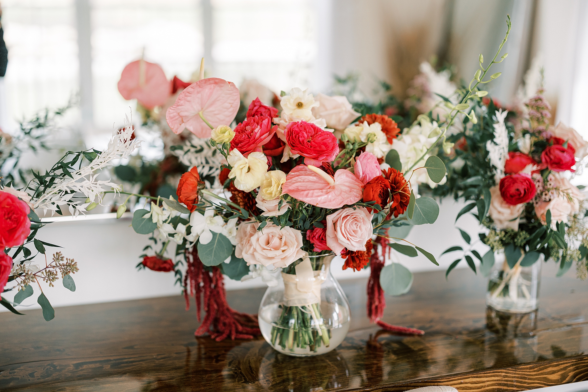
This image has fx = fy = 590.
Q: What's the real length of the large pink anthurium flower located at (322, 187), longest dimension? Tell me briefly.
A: I'd guess 10.0 cm.
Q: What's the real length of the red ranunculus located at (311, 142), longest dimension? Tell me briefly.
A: I'd guess 7.2 cm.
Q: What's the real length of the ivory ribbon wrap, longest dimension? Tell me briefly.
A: I'd guess 9.6 cm.
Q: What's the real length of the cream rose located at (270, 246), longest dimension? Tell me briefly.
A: I'd guess 8.6 cm.
